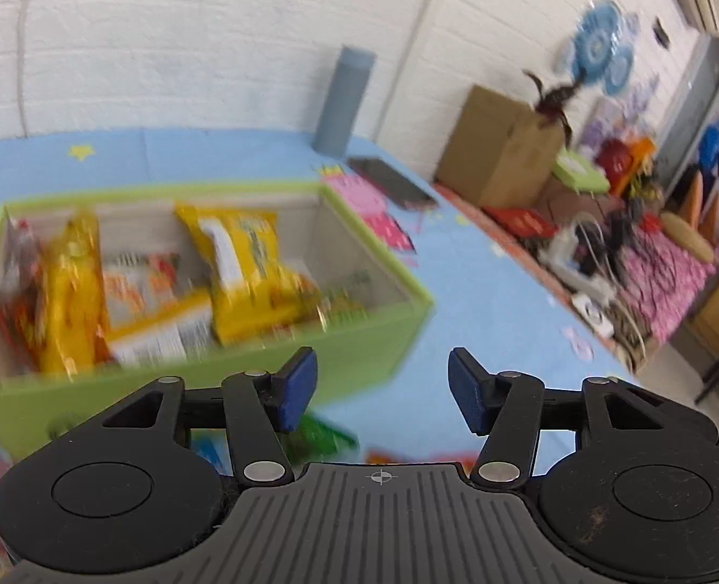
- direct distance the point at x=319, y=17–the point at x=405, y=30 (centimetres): 17.9
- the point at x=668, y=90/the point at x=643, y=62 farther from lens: point at x=668, y=90
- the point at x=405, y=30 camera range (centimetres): 62.4
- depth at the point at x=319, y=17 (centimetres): 53.8
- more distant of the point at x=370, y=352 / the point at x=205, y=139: point at x=205, y=139
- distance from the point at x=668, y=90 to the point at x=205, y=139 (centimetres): 205.2
